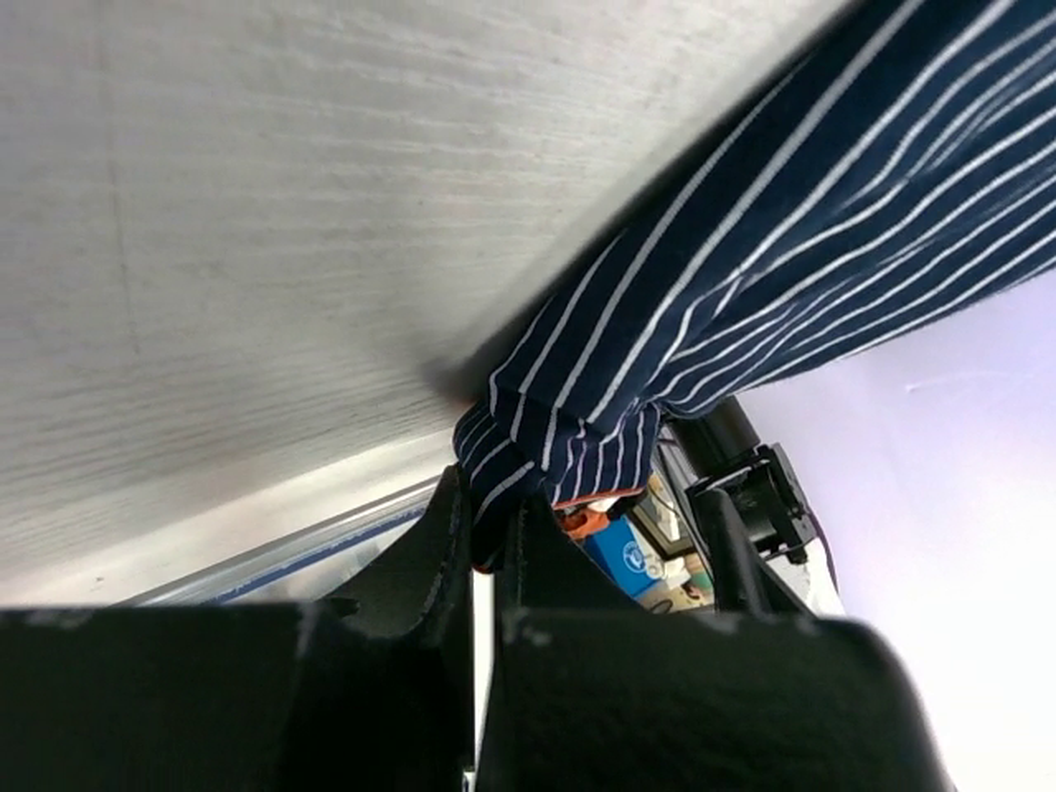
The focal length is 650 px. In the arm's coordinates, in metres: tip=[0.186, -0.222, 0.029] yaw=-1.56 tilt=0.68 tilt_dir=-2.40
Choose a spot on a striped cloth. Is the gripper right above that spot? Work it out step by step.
Striped cloth: pixel (878, 197)
Spot straight below the gripper: (462, 400)
Error right in the picture ≈ 0.065 m
Error up in the picture ≈ 0.067 m
Picture right, in the arm's axes = (cos(yaw), sin(yaw)) = (cos(-1.56), sin(-1.56)) = (0.011, -1.000)
Picture up, in the arm's axes = (-sin(yaw), cos(yaw)) = (1.000, 0.011)
Move = error right × picture right + error up × picture up = 0.065 × (0.011, -1.000) + 0.067 × (1.000, 0.011) = (0.068, -0.064) m
Goal = tip + move = (0.186, -0.222) + (0.068, -0.064) = (0.254, -0.286) m
Length of the move = √(0.068² + (-0.064)²) = 0.093 m
Lined up (within 0.02 m)? 0.093 ≥ 0.02, so no
